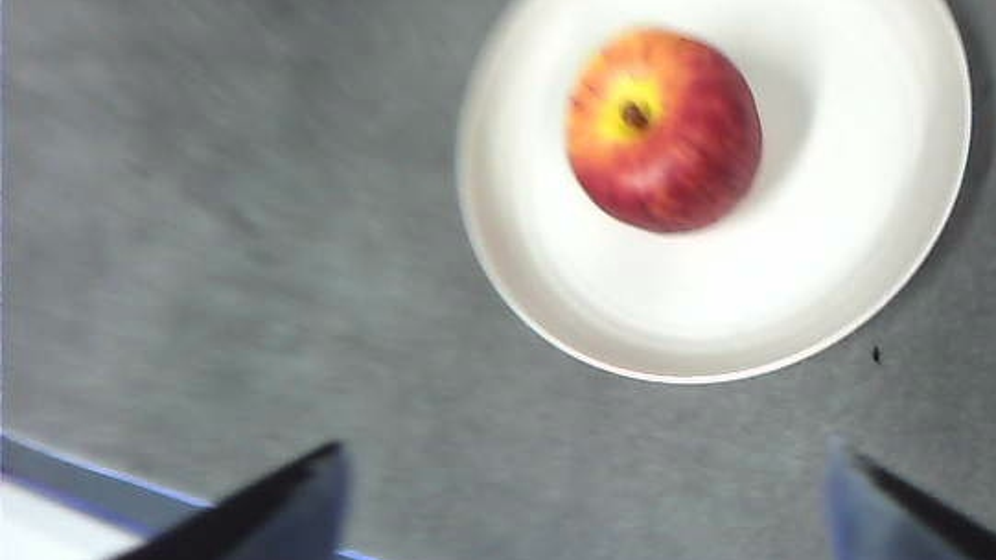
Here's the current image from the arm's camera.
Suppose I mirror this picture across its vertical axis. Would the apple then appear on the left or right? Left
To drag the apple toward the middle of the image, which side of it do you hold, left or right? Left
